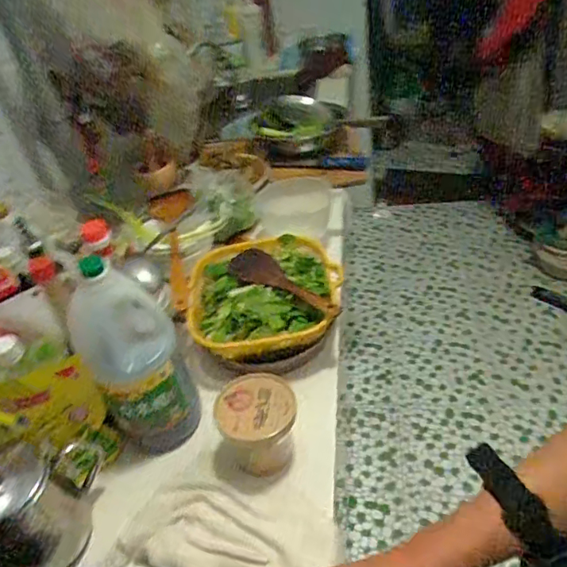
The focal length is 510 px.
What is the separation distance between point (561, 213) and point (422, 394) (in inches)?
39.99

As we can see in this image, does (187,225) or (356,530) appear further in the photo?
(356,530)

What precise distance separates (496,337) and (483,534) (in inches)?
70.86

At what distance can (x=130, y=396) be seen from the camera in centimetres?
64.2

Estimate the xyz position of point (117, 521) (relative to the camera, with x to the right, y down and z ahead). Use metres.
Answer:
(-0.206, 0.294, 0.633)

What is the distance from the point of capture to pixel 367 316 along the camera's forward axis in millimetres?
2170

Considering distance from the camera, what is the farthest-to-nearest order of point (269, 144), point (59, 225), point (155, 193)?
1. point (269, 144)
2. point (155, 193)
3. point (59, 225)

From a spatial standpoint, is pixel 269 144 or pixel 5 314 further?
pixel 269 144

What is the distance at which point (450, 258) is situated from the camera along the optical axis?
2471 millimetres

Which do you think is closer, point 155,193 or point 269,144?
point 155,193

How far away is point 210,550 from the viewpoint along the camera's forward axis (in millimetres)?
598

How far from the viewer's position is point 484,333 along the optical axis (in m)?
2.019

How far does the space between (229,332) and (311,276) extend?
0.532 ft

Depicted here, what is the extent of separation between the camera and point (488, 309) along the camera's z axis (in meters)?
2.141

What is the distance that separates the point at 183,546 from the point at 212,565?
1.56 inches

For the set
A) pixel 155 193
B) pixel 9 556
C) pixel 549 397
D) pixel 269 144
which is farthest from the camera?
pixel 549 397

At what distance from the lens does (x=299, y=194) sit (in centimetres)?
116.5

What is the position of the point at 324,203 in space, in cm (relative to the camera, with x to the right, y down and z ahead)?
(9.3, -18.2, 116.4)

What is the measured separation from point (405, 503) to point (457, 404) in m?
0.429

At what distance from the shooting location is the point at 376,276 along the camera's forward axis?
94.57 inches

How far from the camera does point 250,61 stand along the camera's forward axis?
2.231 meters

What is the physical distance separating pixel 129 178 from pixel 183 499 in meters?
0.757

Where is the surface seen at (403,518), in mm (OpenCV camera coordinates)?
(343, 673, 1468)
